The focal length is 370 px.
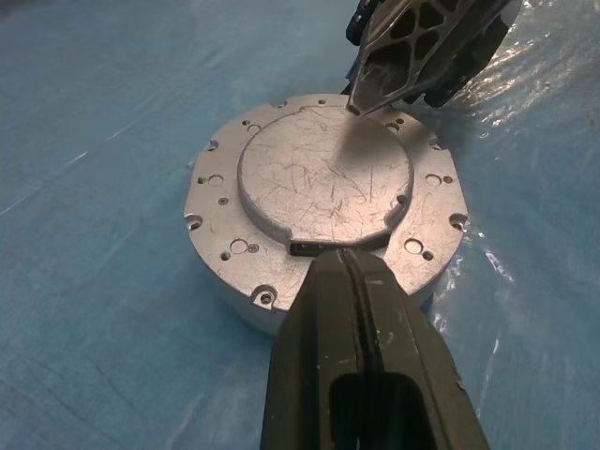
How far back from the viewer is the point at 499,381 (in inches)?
4.68

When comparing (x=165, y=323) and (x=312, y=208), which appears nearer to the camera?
(x=312, y=208)

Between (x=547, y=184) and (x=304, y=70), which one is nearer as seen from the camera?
(x=547, y=184)

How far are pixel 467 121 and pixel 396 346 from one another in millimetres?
186

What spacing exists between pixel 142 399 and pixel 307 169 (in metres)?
0.093

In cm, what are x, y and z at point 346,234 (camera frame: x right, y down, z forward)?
(1.3, 0.2, 10.8)

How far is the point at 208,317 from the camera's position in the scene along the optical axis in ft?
0.448

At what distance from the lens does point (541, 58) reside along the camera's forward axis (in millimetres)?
249

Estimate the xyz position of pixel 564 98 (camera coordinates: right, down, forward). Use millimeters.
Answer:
(156, -78, 219)

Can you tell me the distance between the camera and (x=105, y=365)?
12.7 centimetres

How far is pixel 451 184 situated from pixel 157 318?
0.379ft

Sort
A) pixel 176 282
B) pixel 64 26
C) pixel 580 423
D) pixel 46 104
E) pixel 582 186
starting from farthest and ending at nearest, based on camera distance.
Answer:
1. pixel 64 26
2. pixel 46 104
3. pixel 582 186
4. pixel 176 282
5. pixel 580 423

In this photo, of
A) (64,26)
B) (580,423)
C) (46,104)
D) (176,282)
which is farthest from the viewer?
(64,26)

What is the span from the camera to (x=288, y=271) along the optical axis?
0.107 metres

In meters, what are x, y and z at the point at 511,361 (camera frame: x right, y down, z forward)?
(0.069, 0.044, 0.123)

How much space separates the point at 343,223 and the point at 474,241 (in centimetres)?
7.5

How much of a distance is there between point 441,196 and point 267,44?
215 millimetres

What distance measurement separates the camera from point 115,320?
0.137 m

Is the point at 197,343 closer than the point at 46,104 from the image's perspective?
Yes

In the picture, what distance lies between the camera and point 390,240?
0.112 metres

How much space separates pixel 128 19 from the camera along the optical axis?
12.88 inches

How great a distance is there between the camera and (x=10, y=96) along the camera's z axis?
25.2cm

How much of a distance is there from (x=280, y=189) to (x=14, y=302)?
4.68 inches
